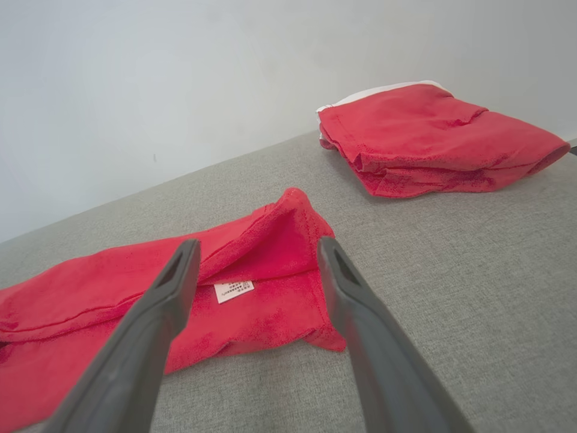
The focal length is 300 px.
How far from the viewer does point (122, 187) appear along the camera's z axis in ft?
1.969

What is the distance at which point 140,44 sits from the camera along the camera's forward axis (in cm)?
48.8

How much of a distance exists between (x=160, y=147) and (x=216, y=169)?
0.756ft

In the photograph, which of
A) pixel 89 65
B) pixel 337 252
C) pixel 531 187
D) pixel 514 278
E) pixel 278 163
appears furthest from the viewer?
pixel 89 65

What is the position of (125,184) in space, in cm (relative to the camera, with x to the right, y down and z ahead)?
(-34.0, -6.8, 59.8)

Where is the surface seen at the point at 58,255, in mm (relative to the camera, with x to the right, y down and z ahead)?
(-267, 44, 319)

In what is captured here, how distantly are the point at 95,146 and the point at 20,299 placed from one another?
0.424 metres

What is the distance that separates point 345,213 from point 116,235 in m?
0.254

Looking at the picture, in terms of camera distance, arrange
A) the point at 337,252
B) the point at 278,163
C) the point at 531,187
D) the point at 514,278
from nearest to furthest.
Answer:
the point at 337,252
the point at 514,278
the point at 531,187
the point at 278,163

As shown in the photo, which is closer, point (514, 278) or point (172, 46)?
point (514, 278)

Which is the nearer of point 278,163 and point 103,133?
point 278,163

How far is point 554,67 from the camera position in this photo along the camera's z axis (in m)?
0.621

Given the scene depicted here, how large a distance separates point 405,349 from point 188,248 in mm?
74

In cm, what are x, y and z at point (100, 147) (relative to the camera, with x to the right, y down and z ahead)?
(-36.3, -13.5, 55.4)

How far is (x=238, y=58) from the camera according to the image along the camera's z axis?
52.5cm

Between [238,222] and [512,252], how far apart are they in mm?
181

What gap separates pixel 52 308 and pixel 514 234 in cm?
33.9

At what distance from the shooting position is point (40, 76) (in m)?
0.482

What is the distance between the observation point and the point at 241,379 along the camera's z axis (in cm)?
16.3

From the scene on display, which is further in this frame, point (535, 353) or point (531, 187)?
point (531, 187)

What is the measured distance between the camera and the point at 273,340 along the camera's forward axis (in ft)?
0.544

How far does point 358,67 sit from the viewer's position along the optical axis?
1.852 ft

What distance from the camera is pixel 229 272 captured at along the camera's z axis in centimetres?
20.1
